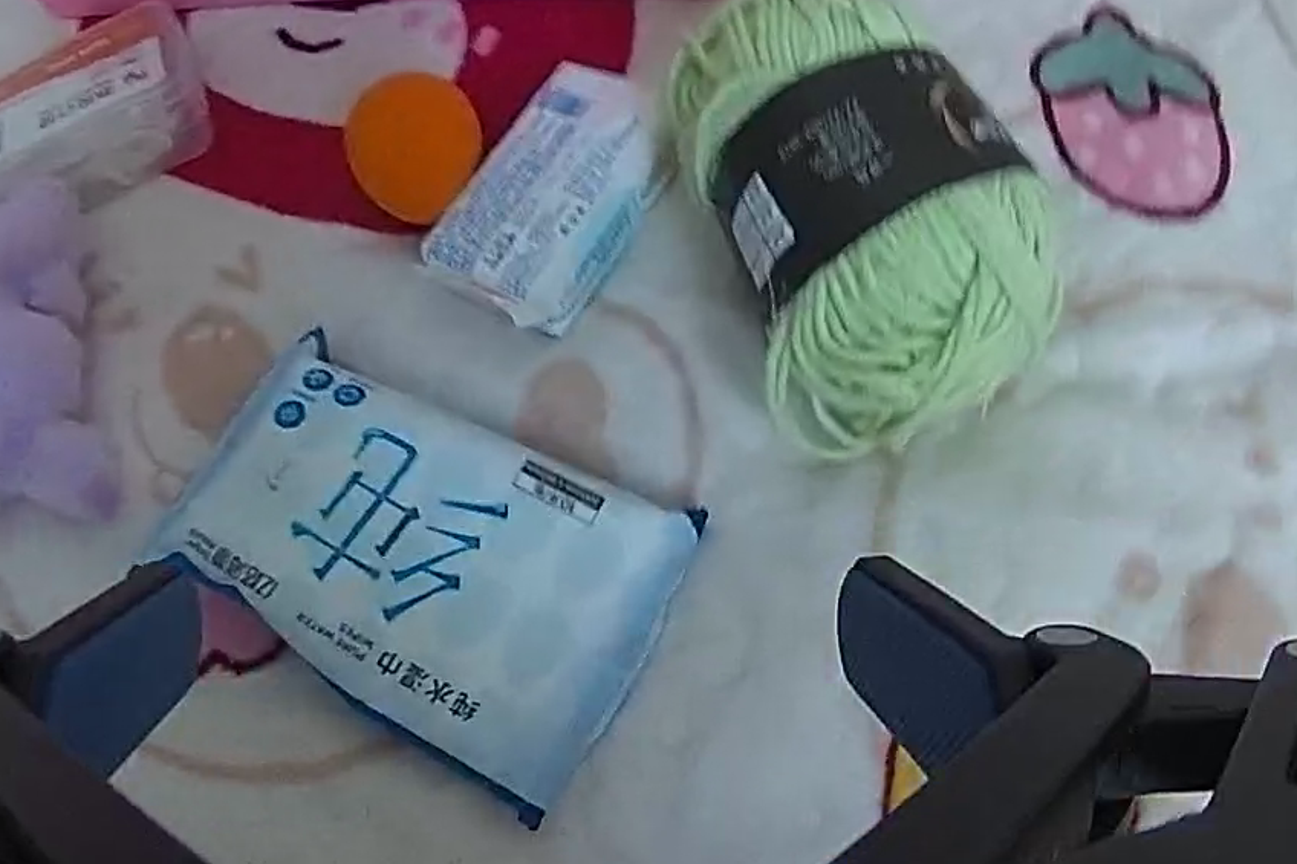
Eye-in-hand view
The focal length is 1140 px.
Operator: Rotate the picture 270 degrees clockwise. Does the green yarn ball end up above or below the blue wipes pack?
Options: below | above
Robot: above
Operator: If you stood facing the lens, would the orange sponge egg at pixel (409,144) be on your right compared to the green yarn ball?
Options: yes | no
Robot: yes
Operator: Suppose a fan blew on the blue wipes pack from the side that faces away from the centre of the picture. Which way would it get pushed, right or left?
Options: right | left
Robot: right
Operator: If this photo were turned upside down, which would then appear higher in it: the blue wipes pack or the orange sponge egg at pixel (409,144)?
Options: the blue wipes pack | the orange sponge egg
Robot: the blue wipes pack
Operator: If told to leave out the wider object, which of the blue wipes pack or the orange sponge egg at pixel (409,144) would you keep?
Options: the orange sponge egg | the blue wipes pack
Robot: the orange sponge egg
